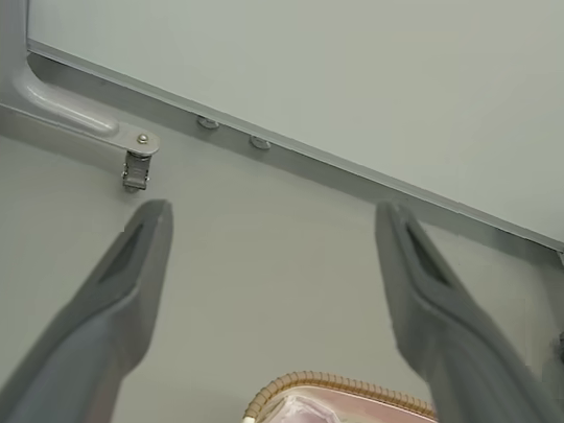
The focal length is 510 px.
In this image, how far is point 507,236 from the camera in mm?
1006

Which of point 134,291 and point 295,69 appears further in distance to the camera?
point 295,69

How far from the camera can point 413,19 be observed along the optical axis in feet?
2.26

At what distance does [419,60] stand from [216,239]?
0.38 m

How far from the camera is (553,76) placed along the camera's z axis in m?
0.72

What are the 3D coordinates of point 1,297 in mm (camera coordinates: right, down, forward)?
(-320, 98, 559)

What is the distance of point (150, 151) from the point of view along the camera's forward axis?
71.2 centimetres

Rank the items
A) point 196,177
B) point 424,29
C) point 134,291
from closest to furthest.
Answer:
point 134,291, point 424,29, point 196,177

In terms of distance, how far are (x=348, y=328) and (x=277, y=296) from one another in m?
0.11

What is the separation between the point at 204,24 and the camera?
722 millimetres

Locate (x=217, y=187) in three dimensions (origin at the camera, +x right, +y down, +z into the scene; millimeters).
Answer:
(-103, -39, 818)

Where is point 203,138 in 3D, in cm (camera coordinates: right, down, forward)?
(-13.8, -12.8, 88.8)

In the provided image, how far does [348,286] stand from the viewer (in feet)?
2.53

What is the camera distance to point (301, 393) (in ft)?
1.49

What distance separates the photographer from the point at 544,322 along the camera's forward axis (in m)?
0.87

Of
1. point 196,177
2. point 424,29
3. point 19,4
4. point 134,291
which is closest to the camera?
point 134,291

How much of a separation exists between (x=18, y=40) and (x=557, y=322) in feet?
3.08

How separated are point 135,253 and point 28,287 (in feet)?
1.83

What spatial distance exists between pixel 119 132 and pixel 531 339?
0.71 meters

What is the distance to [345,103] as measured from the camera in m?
0.78

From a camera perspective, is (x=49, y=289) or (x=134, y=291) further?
(x=49, y=289)

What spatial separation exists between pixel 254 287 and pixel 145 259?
61.4 cm

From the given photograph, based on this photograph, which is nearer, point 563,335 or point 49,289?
point 49,289
